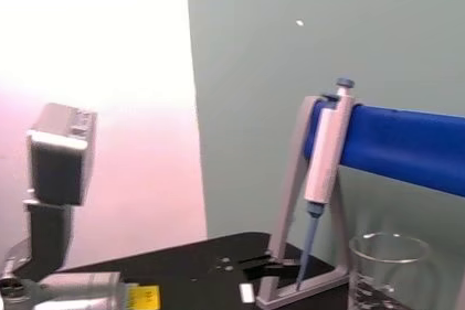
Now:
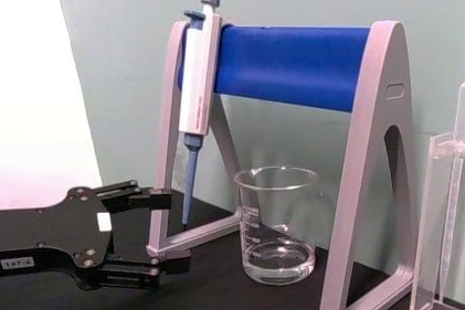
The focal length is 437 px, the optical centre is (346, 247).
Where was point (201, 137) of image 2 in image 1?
[323, 205]
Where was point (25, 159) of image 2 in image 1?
[147, 197]
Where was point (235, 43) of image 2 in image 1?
[365, 123]
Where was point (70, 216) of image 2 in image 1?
[218, 286]
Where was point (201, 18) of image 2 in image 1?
[336, 99]
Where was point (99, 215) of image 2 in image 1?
[242, 286]
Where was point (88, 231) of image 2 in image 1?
[234, 302]
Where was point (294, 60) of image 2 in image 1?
[425, 144]
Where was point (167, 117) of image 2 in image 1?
[289, 183]
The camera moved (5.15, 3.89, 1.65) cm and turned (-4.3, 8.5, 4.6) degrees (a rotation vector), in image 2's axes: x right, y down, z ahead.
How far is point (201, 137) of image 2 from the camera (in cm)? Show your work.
In image 1: (323, 205)
Lens distortion: small
With the camera's turn undone = (323, 205) rotated by (4.3, -8.5, -4.6) degrees = (252, 175)
Shift in x = 252 - 201 = 51 px
Pixels from centre = 252 - 346 = -94 px
Depth = (focal length × move right - pixels from centre × move ahead) / shift = (437 × 5.15 - (-94) × 1.65) / 51 = (2250.55 - (-155.1)) / 51 = 2405.65 / 51 = 47.2 cm
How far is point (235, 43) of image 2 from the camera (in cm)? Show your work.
In image 1: (365, 123)
Lens distortion: small
With the camera's turn undone = (365, 123) rotated by (4.3, -8.5, -4.6) degrees = (288, 87)
Shift in x = 288 - 235 = 53 px
Pixels from centre = 288 - 346 = -58 px
Depth = (focal length × move right - pixels from centre × move ahead) / shift = (437 × 5.15 - (-58) × 1.65) / 53 = (2250.55 - (-95.7)) / 53 = 2346.25 / 53 = 44.3 cm
